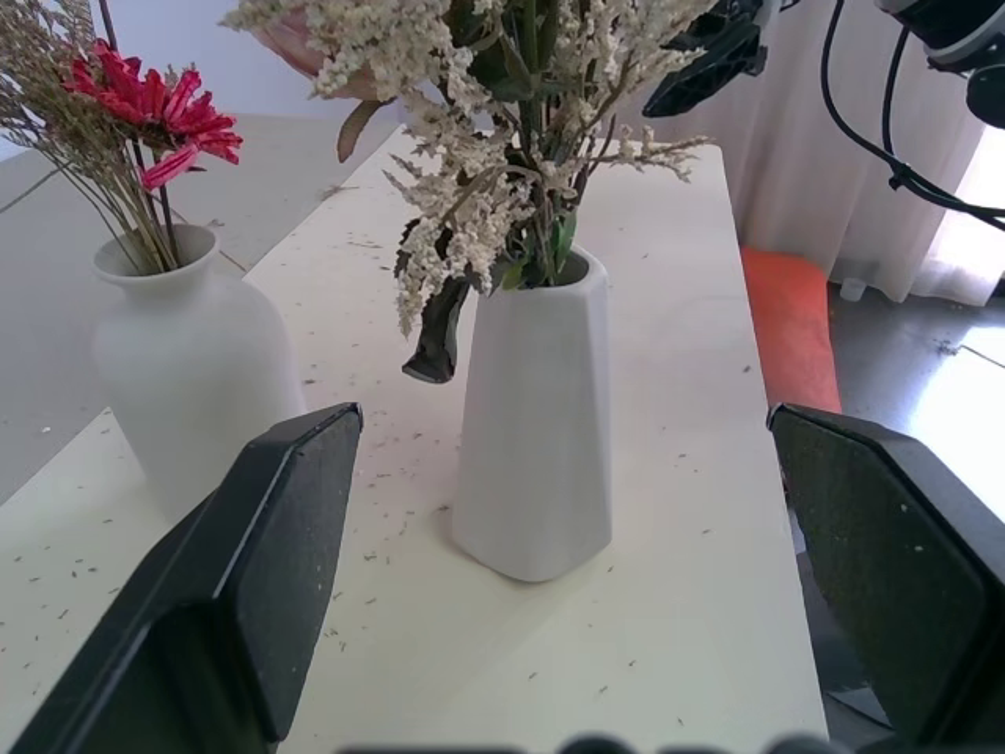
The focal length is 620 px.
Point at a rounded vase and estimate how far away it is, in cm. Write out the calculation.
Position in the image: (189, 368)
Opposite edges: (105, 399), (277, 311)
Span in pixels = √((277 − 105)² + (399 − 311)²) = 193 px
True span ≈ 7.4 cm
Depth = focal length × true span ÷ span in pixels = 620 × 7.4 ÷ 193 = 23.8 cm
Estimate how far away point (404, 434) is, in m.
0.349
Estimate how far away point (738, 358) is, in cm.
40.8
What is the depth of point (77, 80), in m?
0.193
